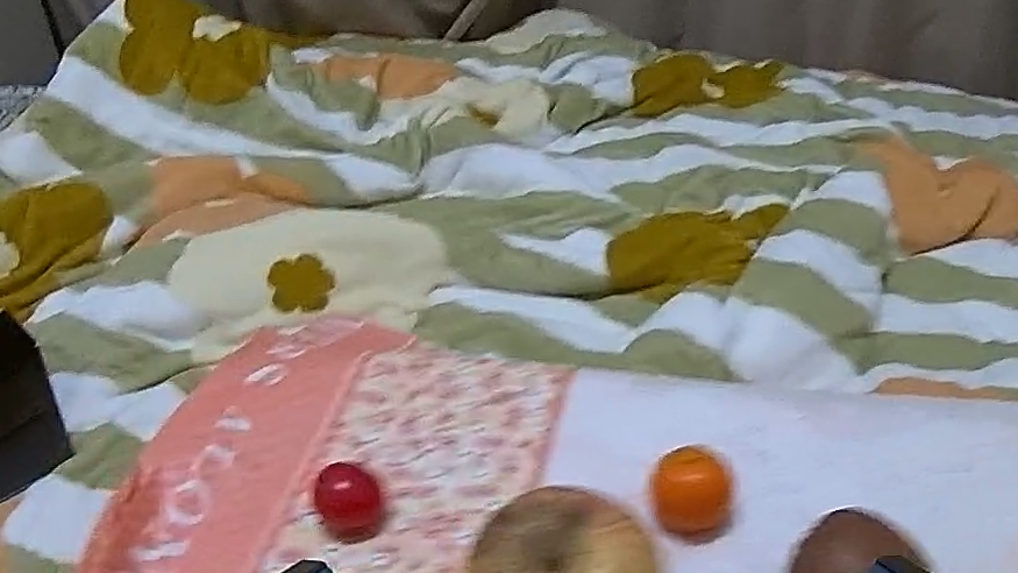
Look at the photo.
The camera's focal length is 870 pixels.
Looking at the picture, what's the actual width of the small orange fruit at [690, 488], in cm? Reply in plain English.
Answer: A gripper closing on the small orange fruit at [690, 488] needs an opening of about 3.5 centimeters.
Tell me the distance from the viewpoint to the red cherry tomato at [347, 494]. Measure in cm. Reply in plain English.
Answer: The red cherry tomato at [347, 494] lies at roughly 36.1 centimeters from the camera.
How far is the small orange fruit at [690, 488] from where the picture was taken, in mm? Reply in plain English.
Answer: In this image, the depth of the small orange fruit at [690, 488] is roughly 362 millimeters.
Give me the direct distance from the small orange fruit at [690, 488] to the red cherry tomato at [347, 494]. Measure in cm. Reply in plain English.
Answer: The real-world distance between the small orange fruit at [690, 488] and the red cherry tomato at [347, 494] is approximately 14.6 centimeters.
